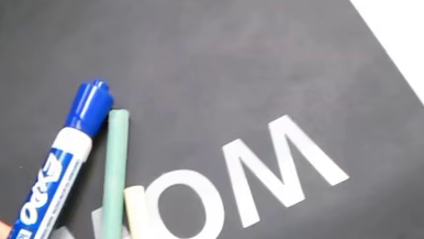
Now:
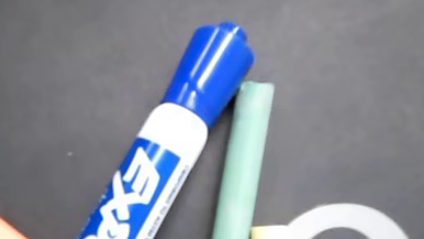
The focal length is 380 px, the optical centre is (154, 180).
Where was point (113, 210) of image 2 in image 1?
[38, 187]
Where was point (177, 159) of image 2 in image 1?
[72, 156]
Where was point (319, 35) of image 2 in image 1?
[152, 79]
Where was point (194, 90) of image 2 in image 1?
[79, 119]
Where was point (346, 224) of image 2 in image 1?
[179, 181]
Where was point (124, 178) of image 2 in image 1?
[43, 170]
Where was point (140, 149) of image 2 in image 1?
[51, 153]
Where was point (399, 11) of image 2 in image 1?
[193, 60]
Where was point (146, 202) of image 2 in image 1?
[56, 180]
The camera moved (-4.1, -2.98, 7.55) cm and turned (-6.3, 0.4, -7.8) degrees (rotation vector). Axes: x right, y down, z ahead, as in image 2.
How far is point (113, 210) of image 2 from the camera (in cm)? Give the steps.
Same point in image 1: (38, 187)
Lens distortion: small
Without the rotation = (38, 187) rotated by (6.3, -0.4, 7.8) degrees = (37, 129)
Parallax in y = 129 - 210 = -81 px
Pixels from centre = 129 - 180 = -51 px
Depth = (focal length · move down - pixels from centre · move ahead) / parallax = (380 · (-2.98) - (-51) · 7.55) / (-81) = (-1132.4 - (-385.05)) / (-81) = -747.35 / (-81) = 9.2 cm
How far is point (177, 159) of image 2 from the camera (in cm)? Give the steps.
Same point in image 1: (72, 156)
Lens distortion: small
Without the rotation = (72, 156) rotated by (6.3, -0.4, 7.8) degrees = (75, 102)
Parallax in x = 75 - 177 = -102 px
Pixels from centre = 75 - 154 = -79 px
Depth = (focal length · move right - pixels from centre · move ahead) / parallax = (380 · (-4.1) - (-79) · 7.55) / (-102) = (-1558 - (-596.45)) / (-102) = -961.55 / (-102) = 9.4 cm
